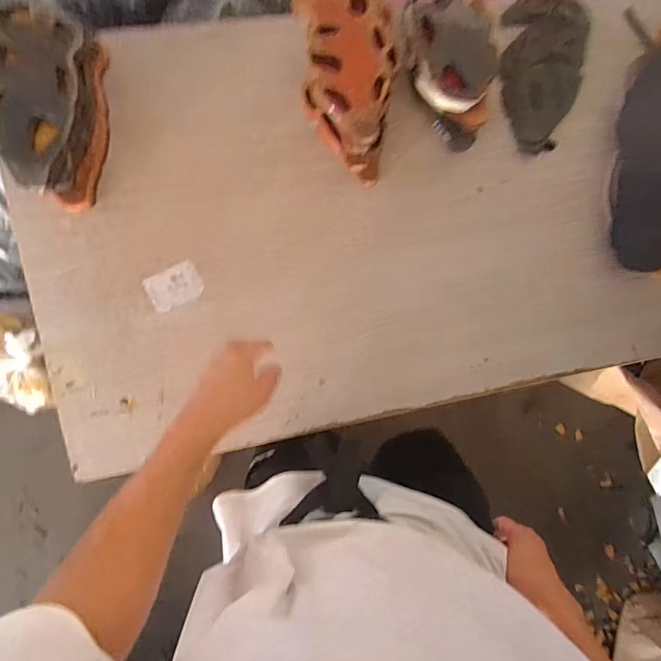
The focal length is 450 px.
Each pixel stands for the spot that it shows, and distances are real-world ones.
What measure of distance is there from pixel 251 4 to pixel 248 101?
738mm

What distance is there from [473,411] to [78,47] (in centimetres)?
151.2

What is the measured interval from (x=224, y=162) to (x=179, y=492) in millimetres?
461

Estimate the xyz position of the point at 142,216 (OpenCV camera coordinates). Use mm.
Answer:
(-253, -153, 658)

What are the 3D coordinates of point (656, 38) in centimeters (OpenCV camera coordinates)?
(50.6, -45.0, 68.1)

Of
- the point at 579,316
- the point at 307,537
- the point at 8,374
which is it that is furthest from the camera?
the point at 8,374

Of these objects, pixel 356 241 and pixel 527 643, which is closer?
pixel 527 643

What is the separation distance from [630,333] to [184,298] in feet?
2.253

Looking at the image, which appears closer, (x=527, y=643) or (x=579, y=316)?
(x=527, y=643)

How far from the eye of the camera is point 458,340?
27.45 inches

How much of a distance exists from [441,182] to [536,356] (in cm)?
30.3

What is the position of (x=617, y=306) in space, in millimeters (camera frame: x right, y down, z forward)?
(447, -37, 669)

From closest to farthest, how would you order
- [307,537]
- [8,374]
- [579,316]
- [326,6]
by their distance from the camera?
[307,537]
[326,6]
[579,316]
[8,374]

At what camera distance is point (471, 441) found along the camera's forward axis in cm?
168.5

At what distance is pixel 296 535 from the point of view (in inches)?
16.93

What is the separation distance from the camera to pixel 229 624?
339 mm

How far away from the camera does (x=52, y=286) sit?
2.101 ft

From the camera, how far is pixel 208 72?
668 millimetres

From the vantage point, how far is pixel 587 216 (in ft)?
2.212

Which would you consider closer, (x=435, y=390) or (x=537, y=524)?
(x=435, y=390)

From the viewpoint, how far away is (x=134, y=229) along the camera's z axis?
0.657 meters

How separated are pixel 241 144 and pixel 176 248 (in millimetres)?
176

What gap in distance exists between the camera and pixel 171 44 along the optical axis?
65.3 cm
